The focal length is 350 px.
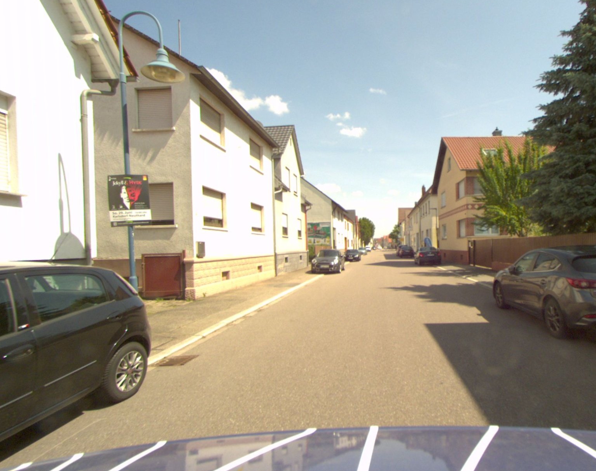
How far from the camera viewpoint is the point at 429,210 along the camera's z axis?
3858 cm

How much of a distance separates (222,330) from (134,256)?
536 cm

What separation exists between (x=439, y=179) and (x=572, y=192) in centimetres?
2385

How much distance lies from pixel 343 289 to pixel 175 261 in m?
5.73

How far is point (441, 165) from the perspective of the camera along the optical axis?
29.4 m

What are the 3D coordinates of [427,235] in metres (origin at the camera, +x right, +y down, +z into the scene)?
(15.68, -0.05, 40.31)

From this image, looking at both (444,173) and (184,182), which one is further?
(444,173)

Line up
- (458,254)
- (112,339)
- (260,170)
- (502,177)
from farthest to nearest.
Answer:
1. (458,254)
2. (260,170)
3. (502,177)
4. (112,339)

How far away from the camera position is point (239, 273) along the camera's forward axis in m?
14.6

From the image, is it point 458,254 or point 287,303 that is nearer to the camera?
point 287,303

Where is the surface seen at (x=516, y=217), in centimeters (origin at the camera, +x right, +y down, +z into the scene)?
(1015, -86, 1475)

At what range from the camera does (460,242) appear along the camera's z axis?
23.9 metres

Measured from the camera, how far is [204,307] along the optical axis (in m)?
10.7

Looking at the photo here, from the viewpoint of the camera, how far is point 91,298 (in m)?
4.09

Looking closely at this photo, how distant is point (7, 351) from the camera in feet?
10.5

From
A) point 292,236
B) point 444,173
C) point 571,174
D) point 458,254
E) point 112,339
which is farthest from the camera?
point 444,173

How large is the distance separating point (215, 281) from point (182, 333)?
493 centimetres

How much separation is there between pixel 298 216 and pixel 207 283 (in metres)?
13.4

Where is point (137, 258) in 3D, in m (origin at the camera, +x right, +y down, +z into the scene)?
(-4.56, 0.72, 11.85)

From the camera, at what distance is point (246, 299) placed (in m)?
12.0

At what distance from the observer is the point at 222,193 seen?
13472 millimetres

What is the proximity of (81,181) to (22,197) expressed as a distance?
108cm
